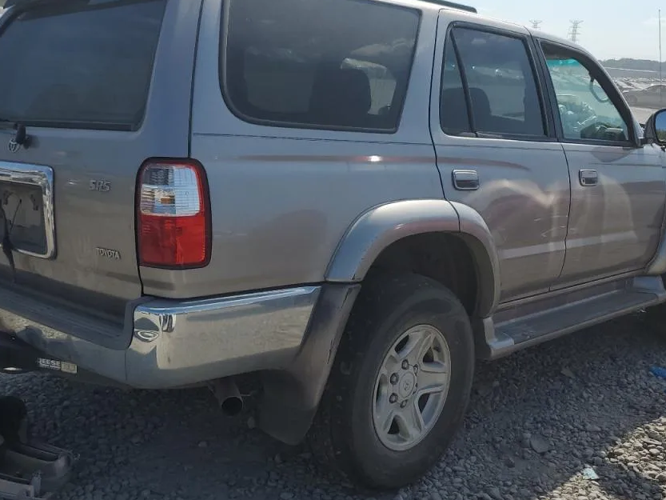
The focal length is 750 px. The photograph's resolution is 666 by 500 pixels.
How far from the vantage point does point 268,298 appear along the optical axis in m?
2.54

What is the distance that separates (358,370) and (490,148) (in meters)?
1.24

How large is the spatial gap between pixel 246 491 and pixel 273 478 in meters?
0.15

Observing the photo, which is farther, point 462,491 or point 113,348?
point 462,491

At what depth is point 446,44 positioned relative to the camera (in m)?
3.33

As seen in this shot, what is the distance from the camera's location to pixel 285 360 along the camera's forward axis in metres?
2.68

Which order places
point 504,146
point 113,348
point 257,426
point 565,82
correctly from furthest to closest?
point 565,82
point 504,146
point 257,426
point 113,348

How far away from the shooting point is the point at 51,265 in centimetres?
273

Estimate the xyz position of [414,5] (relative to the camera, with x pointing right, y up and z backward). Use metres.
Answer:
(0.36, 1.07, -3.26)

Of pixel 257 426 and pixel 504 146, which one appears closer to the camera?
pixel 257 426

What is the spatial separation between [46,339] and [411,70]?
5.86 ft

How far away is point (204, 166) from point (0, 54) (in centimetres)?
155

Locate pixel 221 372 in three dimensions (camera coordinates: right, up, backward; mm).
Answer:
(-371, -405, -2494)

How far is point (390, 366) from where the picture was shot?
3.01 meters

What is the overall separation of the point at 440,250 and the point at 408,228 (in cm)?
54

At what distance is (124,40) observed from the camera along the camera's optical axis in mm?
2646

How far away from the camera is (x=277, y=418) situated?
2.79 metres

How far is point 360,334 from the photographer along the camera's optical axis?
2832 mm

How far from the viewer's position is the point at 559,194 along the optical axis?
3.74 meters

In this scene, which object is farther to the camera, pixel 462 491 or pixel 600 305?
pixel 600 305

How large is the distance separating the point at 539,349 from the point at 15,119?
342 centimetres

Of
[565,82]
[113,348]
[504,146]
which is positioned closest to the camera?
[113,348]

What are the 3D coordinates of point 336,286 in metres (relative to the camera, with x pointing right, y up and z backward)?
(0.01, -0.13, -2.71)
